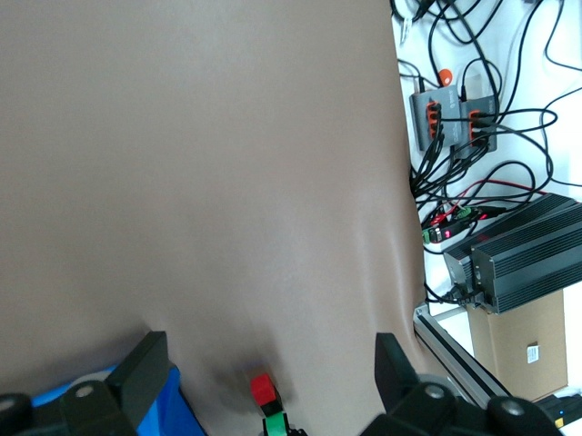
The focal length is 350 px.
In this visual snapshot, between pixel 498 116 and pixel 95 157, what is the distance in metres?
0.634

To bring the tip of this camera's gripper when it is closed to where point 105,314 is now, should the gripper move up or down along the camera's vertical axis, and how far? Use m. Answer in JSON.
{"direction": "down", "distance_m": 0.088}

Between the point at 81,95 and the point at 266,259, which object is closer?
the point at 81,95

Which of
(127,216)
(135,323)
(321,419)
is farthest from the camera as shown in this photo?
(321,419)

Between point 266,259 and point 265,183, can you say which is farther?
point 266,259

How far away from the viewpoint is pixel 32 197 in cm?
48.9

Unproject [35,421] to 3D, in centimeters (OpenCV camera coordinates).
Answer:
(-7.3, 5.6, 9.9)

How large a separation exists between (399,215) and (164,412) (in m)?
0.491

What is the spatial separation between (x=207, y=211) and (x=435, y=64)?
440 mm

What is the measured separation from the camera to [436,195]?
65.6 cm

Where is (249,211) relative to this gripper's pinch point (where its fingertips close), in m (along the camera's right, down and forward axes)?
(-0.060, -0.080, 0.402)

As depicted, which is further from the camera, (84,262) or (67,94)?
(84,262)

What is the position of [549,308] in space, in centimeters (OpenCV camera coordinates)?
(54.0, 18.2, 73.6)

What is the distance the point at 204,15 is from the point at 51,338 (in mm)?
542

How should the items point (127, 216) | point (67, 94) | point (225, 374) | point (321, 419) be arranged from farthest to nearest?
point (321, 419), point (225, 374), point (127, 216), point (67, 94)

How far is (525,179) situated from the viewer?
67.9 cm

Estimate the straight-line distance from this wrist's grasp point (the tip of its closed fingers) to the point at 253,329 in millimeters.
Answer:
501

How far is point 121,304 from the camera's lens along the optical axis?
56.5 cm

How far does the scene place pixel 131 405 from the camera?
11.8cm

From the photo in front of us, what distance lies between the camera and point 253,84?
497 millimetres

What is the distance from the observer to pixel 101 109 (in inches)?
18.82

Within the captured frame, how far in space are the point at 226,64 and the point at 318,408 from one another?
0.668m

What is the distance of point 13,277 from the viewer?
51.9cm

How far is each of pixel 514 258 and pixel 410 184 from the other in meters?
0.212

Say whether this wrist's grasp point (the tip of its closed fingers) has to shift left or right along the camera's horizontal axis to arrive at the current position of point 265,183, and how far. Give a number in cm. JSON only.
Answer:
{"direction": "left", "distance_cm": 3.4}

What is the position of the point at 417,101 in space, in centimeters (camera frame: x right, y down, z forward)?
(20.2, -19.7, 57.1)

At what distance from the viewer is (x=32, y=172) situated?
480 millimetres
